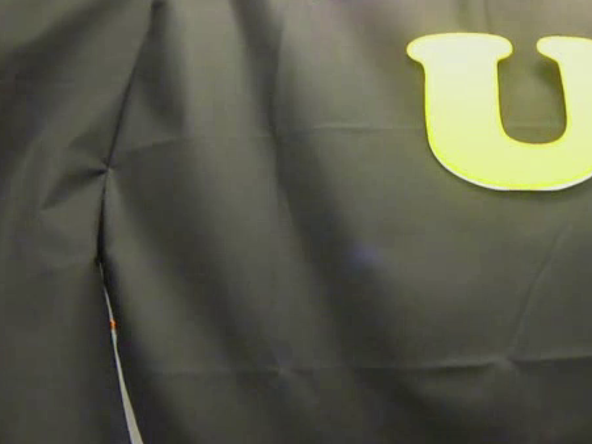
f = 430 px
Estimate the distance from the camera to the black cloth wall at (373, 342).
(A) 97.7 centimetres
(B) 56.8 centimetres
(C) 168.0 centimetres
(B) 56.8 centimetres
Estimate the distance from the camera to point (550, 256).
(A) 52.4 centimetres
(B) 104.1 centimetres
(A) 52.4 centimetres
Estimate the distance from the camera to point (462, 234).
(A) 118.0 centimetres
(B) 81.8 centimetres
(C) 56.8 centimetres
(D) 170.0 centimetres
(C) 56.8 centimetres
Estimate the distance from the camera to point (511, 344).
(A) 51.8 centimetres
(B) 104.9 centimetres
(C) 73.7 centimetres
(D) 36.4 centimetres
(A) 51.8 centimetres
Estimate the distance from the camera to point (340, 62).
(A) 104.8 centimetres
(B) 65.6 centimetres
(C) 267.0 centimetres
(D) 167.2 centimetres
(B) 65.6 centimetres
